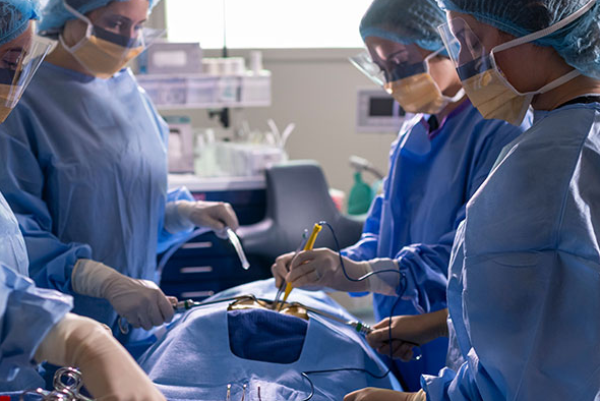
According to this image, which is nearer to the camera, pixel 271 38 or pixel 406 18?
pixel 406 18

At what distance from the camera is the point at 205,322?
1.76 m

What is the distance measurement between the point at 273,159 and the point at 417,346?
4.50 feet

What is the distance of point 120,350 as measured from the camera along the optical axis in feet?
3.33

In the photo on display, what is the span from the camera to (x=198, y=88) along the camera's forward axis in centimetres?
316

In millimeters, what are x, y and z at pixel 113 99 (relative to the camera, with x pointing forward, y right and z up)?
(2057, -456, 248)

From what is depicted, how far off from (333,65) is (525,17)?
9.94ft

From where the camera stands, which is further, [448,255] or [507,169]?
[448,255]

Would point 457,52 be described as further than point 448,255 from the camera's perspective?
No

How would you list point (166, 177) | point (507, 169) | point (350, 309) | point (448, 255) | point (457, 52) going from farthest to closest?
point (350, 309)
point (166, 177)
point (448, 255)
point (457, 52)
point (507, 169)

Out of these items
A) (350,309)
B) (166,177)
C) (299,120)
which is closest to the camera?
(166,177)

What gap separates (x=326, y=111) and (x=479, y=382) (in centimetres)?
315

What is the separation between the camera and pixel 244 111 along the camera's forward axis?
423 centimetres

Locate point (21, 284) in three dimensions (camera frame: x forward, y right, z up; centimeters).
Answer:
(101, -34, -10)

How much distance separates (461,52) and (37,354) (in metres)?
0.84

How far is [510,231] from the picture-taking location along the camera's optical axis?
3.96 feet

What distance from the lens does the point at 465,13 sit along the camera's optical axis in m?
1.38

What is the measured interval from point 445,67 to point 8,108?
0.95 metres

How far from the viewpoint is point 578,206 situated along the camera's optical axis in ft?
3.89

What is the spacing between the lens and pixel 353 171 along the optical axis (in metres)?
4.38

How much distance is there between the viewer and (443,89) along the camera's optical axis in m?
1.88

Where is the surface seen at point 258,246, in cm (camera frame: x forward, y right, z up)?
(285, -14, -16)

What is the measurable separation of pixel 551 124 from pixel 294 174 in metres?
1.75
